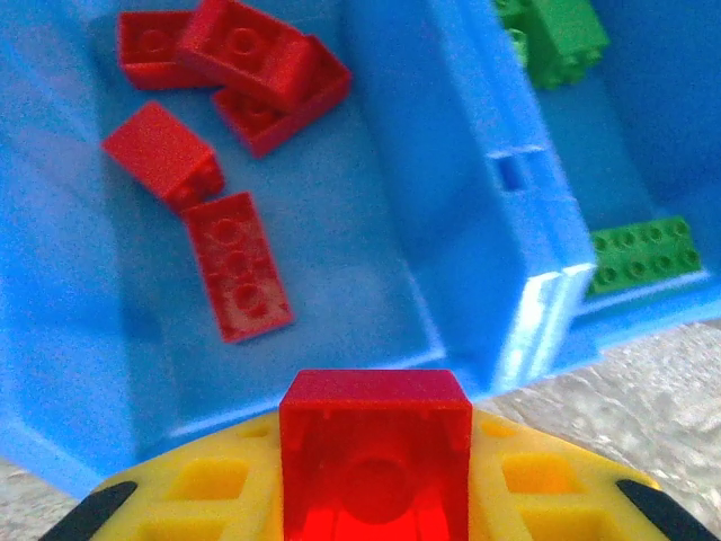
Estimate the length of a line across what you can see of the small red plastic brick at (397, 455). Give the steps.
True span ≈ 3.0 cm
Edges: (281, 455), (471, 455)
Span in the image = 471 - 281 = 190 px
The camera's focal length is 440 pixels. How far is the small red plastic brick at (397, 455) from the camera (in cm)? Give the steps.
Distance from the camera = focal length * true span / span in the image = 440 * 3.0 / 190 = 6.9 cm
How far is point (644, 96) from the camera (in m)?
0.246
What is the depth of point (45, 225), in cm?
13.6
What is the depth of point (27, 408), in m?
0.105
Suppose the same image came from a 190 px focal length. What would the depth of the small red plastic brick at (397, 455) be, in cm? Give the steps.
Distance from the camera = focal length * true span / span in the image = 190 * 3.0 / 190 = 3.0 cm
